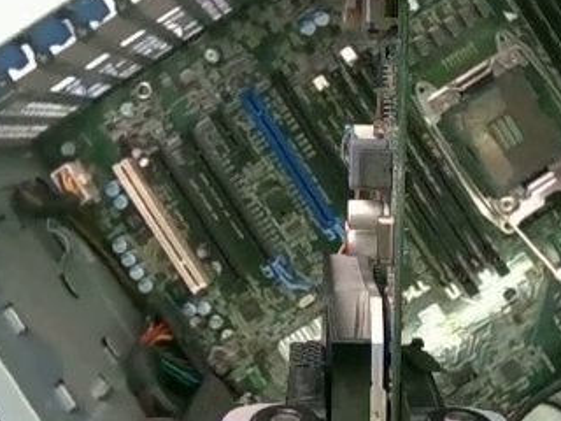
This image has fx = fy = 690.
Measured from the camera, the open CPU socket @ (512, 135) is thirty-nine centimetres away.
Relative to the camera, the surface at (297, 116) sits at a depth of thirty-nine centimetres.
Relative to the camera, the surface at (111, 37) sits at a depth of thirty-one centimetres.
The camera sees the surface at (32, 397) at a depth of twenty-eight centimetres.
